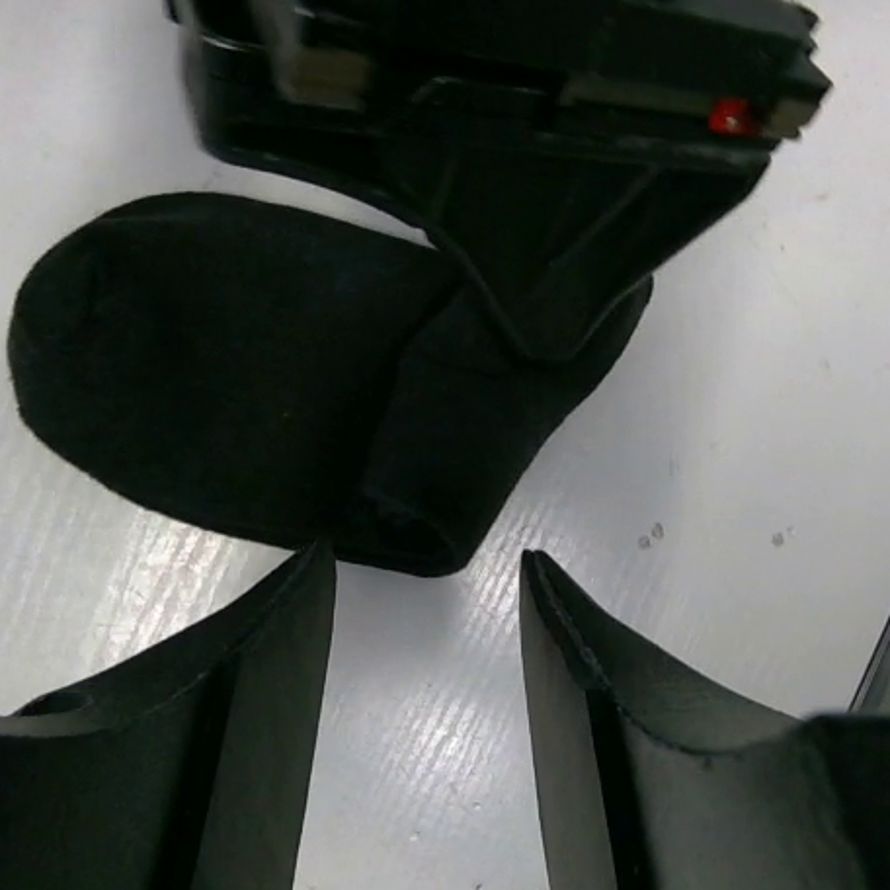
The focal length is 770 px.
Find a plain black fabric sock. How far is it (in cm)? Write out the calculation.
Position in the image: (278, 375)
Edge pixels: (14, 318), (548, 434)
Size in pixels = sqrt((548 - 14)^2 + (434 - 318)^2) = 546 px
Real size: about 14.3 cm
Distance from the camera = focal length * real size / size in pixels = 770 * 14.3 / 546 = 20.2 cm
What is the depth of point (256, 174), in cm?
20.9
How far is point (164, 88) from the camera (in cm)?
20.5
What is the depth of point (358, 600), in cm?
22.0
